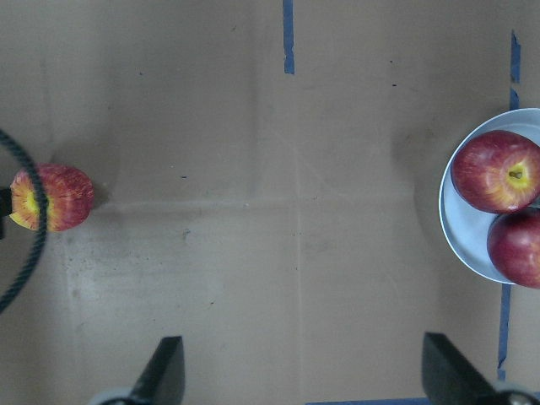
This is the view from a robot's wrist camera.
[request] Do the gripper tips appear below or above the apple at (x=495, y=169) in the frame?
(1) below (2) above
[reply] (1)
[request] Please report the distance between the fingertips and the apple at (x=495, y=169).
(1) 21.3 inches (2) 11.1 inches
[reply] (2)
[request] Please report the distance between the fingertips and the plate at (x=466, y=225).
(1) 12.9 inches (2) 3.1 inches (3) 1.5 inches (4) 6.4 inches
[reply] (1)
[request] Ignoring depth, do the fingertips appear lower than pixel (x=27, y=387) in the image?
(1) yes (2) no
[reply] (2)
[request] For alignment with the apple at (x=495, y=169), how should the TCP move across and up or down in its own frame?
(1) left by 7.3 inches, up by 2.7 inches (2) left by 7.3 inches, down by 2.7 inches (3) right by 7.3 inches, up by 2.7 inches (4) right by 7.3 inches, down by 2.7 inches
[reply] (3)
